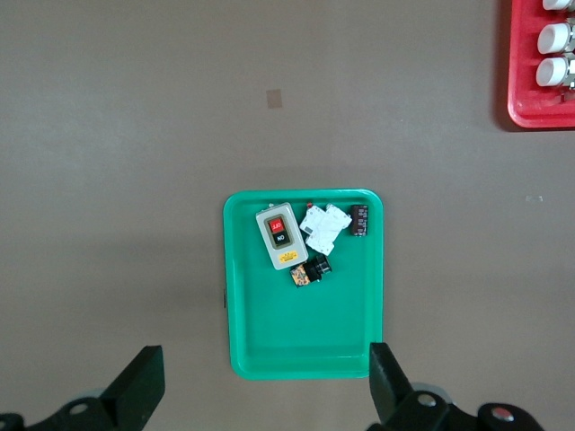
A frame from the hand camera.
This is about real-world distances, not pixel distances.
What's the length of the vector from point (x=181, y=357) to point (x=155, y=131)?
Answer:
0.41 m
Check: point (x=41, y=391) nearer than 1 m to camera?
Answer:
yes
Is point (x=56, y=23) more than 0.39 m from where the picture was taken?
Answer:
yes
